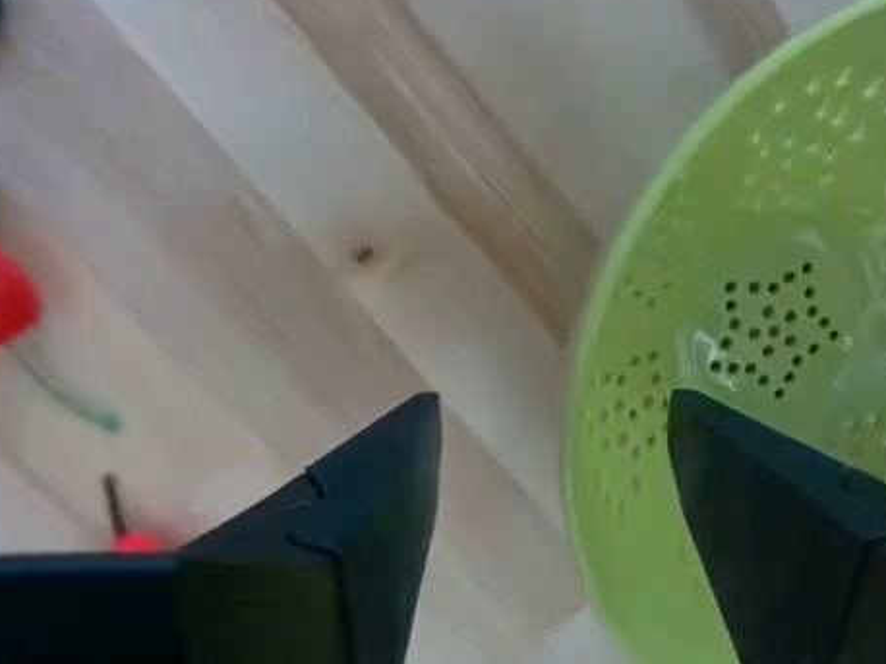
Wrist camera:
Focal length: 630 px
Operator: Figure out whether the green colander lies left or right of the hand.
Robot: right
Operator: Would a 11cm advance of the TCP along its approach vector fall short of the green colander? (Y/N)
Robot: N
